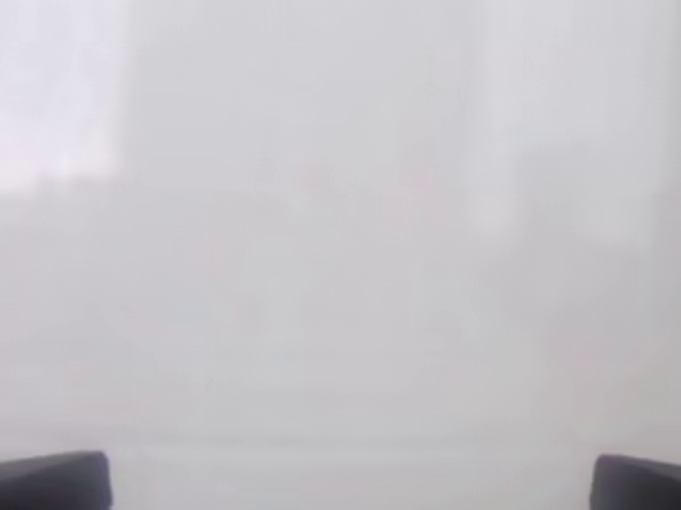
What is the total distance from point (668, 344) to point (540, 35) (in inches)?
9.87

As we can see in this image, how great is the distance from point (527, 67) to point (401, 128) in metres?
0.100

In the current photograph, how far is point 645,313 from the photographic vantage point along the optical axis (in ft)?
1.811

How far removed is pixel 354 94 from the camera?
49.0 centimetres

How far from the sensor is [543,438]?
54.3 cm

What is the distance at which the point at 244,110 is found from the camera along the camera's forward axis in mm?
477

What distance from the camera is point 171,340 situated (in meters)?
0.488

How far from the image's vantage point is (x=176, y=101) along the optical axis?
1.533 ft

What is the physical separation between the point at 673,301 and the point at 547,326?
4.30 inches

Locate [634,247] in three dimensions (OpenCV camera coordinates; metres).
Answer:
(0.214, -0.007, 0.545)

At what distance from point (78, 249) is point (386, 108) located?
0.700 feet

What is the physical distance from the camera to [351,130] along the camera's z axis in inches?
19.40

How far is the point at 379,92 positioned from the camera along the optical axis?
19.38 inches

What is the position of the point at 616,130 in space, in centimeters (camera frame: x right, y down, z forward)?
(19.7, -9.0, 53.4)

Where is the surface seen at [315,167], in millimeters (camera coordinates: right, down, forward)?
(-16, -55, 492)

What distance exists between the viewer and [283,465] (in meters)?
0.508

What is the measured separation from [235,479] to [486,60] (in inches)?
12.79

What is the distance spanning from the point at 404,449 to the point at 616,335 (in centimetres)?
17.7
